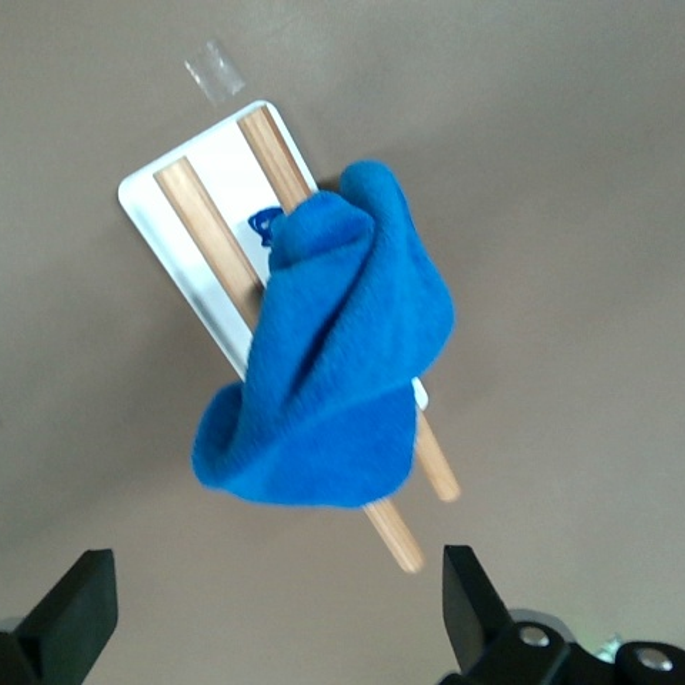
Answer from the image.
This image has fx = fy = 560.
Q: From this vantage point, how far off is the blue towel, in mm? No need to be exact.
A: 174 mm.
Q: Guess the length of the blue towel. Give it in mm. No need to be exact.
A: 158 mm.
